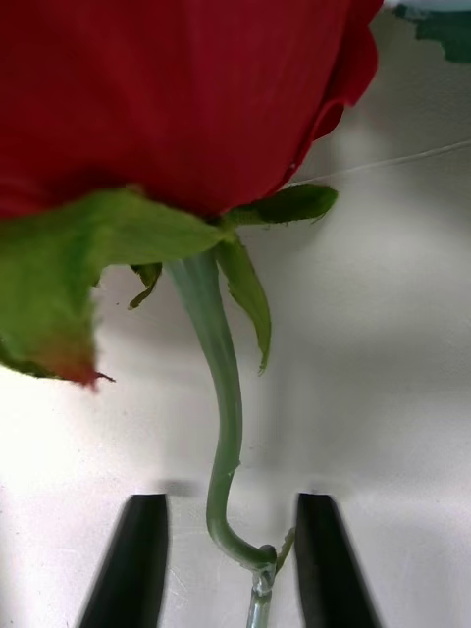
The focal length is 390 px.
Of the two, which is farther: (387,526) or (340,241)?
(387,526)

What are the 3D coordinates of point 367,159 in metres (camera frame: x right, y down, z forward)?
(0.031, -0.036, 0.088)

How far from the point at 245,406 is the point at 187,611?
0.260 ft

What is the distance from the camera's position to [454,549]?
11.4 cm

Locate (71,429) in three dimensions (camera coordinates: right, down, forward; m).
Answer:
(-0.047, 0.034, 0.112)

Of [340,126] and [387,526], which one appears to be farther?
[387,526]

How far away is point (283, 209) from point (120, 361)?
0.059 metres

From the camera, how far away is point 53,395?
0.358 feet

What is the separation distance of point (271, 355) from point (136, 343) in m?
0.036

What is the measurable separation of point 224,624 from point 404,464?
83 mm

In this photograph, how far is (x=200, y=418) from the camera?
0.108 m

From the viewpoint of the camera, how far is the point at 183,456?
0.112 meters

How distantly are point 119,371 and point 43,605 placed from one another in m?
0.094

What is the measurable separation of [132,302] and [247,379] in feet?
0.119

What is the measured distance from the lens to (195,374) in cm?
10.4

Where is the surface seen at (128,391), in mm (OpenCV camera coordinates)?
(-29, 21, 107)

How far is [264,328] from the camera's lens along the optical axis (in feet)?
0.321

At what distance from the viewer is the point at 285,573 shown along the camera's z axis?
0.396 feet

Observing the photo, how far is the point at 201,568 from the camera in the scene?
0.122 metres

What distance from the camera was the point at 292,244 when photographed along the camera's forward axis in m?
0.094
